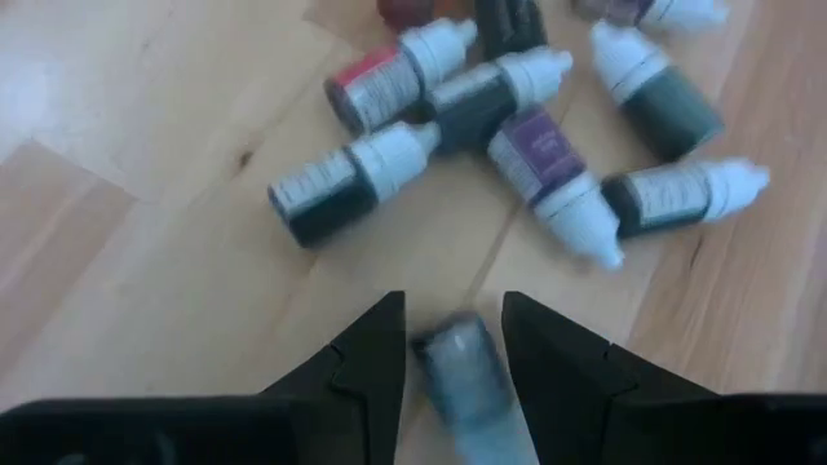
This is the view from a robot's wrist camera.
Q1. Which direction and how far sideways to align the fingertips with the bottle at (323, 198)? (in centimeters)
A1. Should be 3.3 centimeters to the left.

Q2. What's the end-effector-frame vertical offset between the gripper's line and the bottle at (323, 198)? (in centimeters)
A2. A correction of 2.8 centimeters up.

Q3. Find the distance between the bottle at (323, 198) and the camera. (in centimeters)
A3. I'd say 10.3 centimeters.

